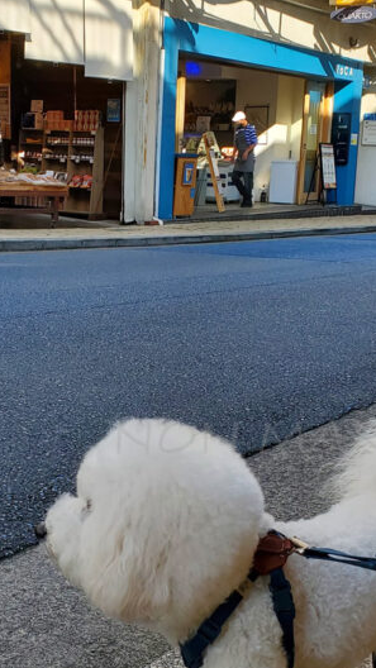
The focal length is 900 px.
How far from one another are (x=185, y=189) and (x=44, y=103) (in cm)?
365

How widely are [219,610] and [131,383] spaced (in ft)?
12.5

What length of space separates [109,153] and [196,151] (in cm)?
241

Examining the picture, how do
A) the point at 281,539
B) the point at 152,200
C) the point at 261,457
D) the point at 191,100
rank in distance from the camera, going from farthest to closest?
1. the point at 191,100
2. the point at 152,200
3. the point at 261,457
4. the point at 281,539

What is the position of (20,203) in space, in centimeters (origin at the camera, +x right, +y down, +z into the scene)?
(-376, -294, 2022)

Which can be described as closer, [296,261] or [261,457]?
[261,457]

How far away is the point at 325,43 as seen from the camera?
2328 centimetres

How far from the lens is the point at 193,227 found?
17329 mm

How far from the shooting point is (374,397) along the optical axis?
17.9 ft

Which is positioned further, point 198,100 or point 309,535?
point 198,100

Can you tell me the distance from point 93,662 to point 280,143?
23.2 metres

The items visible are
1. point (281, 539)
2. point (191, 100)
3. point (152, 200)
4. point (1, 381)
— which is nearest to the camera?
point (281, 539)

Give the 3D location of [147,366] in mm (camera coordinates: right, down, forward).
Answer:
(-270, 217, 5958)

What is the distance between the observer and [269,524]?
1809mm

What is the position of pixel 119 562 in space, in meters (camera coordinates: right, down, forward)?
(-0.12, 0.40, 1.57)

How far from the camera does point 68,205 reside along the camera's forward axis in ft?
60.8

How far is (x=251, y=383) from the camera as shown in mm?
5638

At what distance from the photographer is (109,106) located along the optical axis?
17.8 metres

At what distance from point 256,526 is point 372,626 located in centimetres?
45

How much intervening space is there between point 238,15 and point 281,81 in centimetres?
501

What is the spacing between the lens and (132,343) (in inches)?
262

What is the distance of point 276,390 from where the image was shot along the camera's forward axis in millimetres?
5521

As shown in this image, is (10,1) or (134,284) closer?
(134,284)
